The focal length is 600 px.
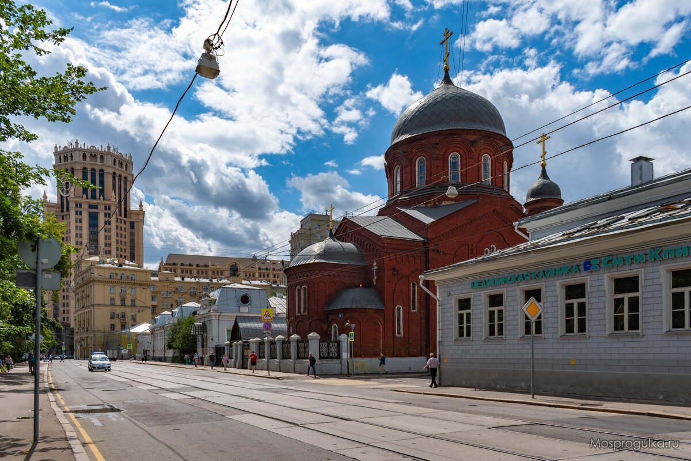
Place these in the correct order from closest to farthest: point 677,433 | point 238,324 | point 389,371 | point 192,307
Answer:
point 677,433 → point 389,371 → point 238,324 → point 192,307

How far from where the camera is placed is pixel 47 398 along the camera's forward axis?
20297mm

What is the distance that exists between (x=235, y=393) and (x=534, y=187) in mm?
32659

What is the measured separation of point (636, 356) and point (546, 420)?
6217 mm

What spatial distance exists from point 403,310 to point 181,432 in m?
30.6

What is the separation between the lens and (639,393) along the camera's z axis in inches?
658

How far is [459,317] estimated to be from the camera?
24.6 meters

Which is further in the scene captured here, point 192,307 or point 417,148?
point 192,307

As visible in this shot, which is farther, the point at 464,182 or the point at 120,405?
the point at 464,182

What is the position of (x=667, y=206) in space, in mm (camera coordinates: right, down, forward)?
(9465, -720, 17797)

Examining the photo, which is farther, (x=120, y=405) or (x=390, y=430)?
(x=120, y=405)

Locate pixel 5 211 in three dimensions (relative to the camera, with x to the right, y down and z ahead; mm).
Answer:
(-5404, -307, 9609)

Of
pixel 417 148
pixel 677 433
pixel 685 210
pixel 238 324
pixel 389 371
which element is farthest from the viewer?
pixel 238 324

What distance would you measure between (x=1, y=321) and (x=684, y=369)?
67.1 ft

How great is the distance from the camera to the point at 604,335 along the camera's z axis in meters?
18.0

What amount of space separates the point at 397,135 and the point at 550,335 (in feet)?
100

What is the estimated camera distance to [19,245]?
982cm

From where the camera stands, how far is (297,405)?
1571cm

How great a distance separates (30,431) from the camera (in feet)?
38.5

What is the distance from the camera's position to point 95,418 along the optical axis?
46.8 feet

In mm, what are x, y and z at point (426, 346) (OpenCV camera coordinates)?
(5558, 7876, 41250)

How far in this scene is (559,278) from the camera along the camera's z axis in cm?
1956

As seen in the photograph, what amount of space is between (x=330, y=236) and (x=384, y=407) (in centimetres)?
2923
